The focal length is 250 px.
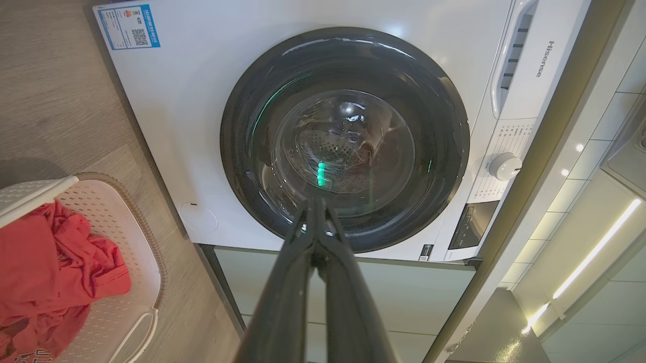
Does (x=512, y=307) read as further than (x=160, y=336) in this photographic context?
Yes

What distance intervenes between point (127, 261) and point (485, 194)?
2.339 ft

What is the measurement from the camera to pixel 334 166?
541 millimetres

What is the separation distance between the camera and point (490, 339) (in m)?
1.14

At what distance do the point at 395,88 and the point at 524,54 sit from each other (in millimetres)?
196

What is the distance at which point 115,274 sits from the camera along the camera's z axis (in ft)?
1.39

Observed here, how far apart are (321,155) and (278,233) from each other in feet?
0.70

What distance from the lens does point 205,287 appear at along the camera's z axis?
34.63 inches

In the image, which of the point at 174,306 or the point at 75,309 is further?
the point at 174,306

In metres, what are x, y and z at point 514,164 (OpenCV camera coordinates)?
(0.354, -0.019, 0.446)

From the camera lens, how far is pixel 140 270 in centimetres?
45.2

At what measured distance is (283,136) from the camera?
50.7 centimetres

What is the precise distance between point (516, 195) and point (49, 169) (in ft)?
2.86

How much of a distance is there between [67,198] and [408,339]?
1.09m

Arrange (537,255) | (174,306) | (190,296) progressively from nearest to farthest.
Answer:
(174,306) < (190,296) < (537,255)

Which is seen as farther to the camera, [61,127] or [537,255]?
[537,255]

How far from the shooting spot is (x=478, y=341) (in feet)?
3.72

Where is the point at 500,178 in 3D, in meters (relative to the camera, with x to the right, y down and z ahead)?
(0.343, 0.007, 0.468)

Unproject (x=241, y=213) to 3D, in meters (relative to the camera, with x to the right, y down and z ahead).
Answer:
(-0.205, 0.098, 0.628)

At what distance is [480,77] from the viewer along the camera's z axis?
38.6 centimetres

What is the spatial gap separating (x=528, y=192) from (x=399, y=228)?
273 mm

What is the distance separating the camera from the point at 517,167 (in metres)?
0.45

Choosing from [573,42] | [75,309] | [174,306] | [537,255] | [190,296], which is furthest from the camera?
[537,255]
